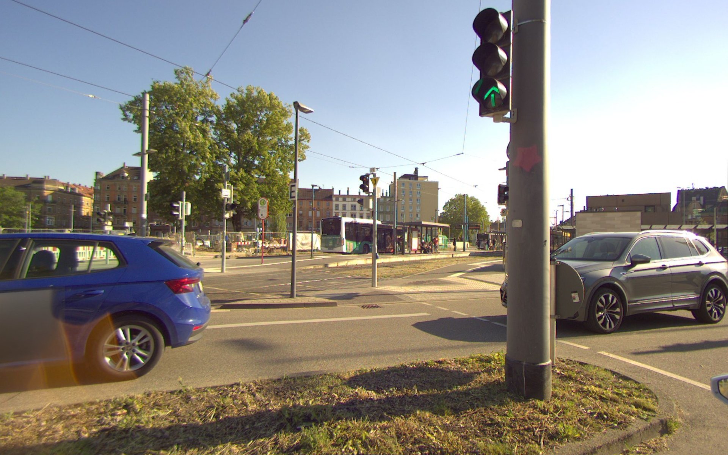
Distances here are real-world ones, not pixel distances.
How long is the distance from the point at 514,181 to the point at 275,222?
64.4 metres

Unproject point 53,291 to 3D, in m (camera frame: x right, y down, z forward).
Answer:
(-2.94, 0.56, 3.51)

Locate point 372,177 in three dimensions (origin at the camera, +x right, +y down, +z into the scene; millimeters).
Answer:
(200, -1609, 11859)

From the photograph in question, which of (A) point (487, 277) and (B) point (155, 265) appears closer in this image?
(B) point (155, 265)

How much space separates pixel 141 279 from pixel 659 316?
875cm

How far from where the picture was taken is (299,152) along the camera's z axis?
5492cm

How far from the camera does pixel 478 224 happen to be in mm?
46875

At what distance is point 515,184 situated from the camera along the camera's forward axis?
320 cm

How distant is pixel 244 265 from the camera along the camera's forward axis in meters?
18.3

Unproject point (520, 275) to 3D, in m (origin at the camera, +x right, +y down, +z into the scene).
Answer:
(1.30, 0.37, 3.16)

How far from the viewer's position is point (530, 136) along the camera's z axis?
10.3 ft

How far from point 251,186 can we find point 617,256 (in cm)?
4327

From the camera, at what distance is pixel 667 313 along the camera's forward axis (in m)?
7.57

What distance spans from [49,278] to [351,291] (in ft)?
23.9

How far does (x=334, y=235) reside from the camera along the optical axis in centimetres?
3071

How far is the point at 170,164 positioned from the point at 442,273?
36.6m

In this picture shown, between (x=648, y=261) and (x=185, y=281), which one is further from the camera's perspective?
(x=648, y=261)

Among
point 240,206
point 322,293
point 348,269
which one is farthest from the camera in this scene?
point 240,206

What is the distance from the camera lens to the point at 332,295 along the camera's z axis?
9.68m

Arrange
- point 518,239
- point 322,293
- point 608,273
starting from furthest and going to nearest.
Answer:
1. point 322,293
2. point 608,273
3. point 518,239

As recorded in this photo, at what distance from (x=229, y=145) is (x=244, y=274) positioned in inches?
1513

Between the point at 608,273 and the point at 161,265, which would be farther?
the point at 608,273

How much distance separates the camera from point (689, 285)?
6.77m
